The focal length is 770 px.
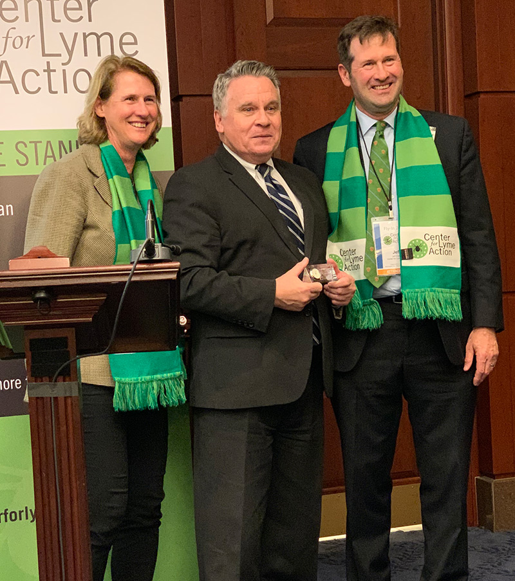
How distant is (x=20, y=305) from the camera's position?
4.96ft

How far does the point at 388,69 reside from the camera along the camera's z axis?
2.57 m

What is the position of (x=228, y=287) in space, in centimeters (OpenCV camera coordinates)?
(-8, -1, 222)

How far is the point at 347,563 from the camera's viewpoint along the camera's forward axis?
266 cm

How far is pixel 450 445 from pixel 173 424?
1003 millimetres

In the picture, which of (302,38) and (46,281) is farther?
(302,38)

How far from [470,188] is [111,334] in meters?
1.45

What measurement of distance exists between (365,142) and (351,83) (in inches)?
8.2

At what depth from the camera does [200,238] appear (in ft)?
7.49

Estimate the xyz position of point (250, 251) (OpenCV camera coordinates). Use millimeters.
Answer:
(-20, -118, 2336)

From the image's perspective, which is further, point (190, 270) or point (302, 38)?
point (302, 38)

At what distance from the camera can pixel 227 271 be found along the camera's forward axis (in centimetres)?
233

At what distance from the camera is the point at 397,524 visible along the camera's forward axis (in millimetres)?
3682

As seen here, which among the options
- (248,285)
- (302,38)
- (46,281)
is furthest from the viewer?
(302,38)

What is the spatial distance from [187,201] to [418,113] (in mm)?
888

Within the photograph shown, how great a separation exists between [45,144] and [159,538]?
1.50m

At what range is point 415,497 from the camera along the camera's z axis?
369 cm

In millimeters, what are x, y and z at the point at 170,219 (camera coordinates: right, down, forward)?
(-265, -219, 2373)

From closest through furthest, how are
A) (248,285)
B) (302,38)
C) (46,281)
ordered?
(46,281) → (248,285) → (302,38)

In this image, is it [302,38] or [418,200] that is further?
[302,38]

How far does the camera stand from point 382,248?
253 centimetres

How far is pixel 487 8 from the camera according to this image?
3479mm

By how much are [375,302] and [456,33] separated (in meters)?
1.69
